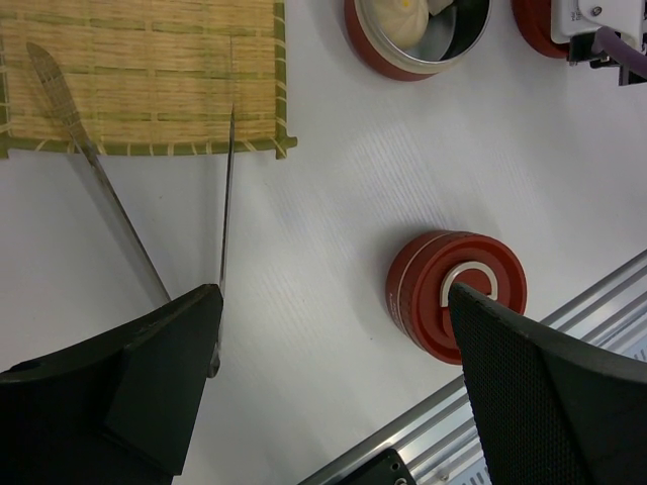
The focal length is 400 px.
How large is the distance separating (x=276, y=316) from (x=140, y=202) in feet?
0.496

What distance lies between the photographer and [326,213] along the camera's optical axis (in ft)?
1.182

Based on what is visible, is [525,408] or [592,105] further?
[592,105]

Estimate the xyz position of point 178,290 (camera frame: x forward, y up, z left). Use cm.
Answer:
(33.6, -4.0, 12.8)

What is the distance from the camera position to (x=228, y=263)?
344 millimetres

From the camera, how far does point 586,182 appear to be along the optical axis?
0.431 m

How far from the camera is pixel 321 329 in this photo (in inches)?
14.69

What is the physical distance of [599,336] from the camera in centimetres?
46.1

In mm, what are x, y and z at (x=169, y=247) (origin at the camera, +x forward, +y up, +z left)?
(330, -3, 133)

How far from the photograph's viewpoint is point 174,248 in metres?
0.331

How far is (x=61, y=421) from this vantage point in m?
0.065

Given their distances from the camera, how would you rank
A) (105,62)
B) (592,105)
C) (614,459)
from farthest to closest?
(592,105), (105,62), (614,459)

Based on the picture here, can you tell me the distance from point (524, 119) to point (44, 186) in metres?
0.438

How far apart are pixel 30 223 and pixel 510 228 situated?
434mm

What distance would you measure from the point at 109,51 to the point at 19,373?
12.02 inches

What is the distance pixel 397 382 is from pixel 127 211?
0.979ft

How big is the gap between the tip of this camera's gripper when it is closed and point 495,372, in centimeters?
6.4

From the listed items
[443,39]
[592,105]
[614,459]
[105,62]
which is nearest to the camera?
[614,459]

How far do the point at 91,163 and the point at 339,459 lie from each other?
0.351 metres

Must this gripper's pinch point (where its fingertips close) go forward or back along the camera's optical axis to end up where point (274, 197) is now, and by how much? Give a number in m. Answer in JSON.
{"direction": "forward", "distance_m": 0.198}

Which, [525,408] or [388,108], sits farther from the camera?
[388,108]

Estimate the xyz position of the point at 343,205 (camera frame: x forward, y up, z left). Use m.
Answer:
(0.363, 0.034, -0.013)

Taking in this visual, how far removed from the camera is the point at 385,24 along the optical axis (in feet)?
1.026

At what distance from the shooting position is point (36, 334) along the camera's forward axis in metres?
0.312

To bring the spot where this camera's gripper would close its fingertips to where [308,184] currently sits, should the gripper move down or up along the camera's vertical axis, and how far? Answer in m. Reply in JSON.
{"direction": "up", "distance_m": 0.072}

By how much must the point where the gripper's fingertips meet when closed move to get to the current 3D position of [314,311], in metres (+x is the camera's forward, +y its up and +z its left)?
(0.220, -0.045, 0.014)

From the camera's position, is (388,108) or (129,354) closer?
(129,354)
